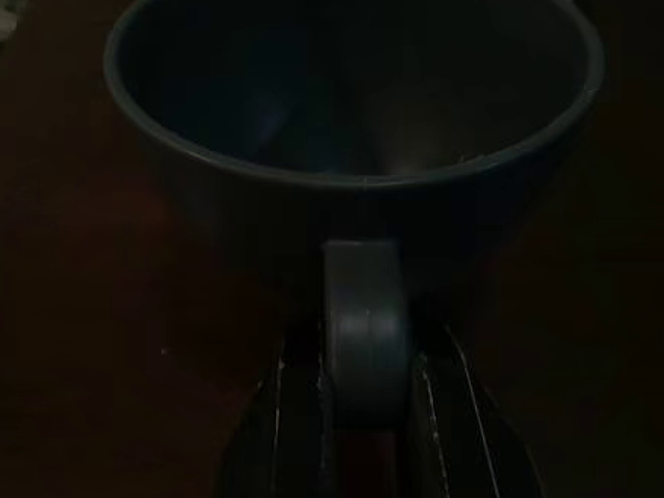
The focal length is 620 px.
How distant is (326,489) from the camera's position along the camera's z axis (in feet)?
0.22

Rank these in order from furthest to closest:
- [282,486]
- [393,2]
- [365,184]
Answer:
[393,2] → [365,184] → [282,486]

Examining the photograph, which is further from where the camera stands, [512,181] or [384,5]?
[384,5]

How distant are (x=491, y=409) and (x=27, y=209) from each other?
0.18 m

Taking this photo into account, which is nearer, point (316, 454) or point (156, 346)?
point (316, 454)

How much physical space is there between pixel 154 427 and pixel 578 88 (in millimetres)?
122

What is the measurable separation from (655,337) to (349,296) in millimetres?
114

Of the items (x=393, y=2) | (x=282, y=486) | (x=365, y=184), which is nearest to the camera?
(x=282, y=486)

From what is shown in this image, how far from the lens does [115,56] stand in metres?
0.13

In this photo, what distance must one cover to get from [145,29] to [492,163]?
85 mm

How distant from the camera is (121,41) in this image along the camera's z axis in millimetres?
124

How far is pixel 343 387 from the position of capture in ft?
0.27

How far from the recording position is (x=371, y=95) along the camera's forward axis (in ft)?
0.57

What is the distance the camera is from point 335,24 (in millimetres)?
163

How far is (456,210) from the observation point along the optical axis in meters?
0.10

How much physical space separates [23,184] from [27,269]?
0.04m

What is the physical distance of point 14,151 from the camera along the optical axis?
0.22 meters

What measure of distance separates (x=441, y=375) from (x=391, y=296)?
14 mm

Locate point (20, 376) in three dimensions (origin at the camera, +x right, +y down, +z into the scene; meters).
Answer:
(-0.084, 0.034, 0.163)

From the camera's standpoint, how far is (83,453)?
0.493ft

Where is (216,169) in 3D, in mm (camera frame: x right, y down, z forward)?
(-18, -12, 96)

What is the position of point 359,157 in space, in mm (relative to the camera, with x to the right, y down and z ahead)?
(8, -26, 179)

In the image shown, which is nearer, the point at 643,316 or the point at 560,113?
the point at 560,113
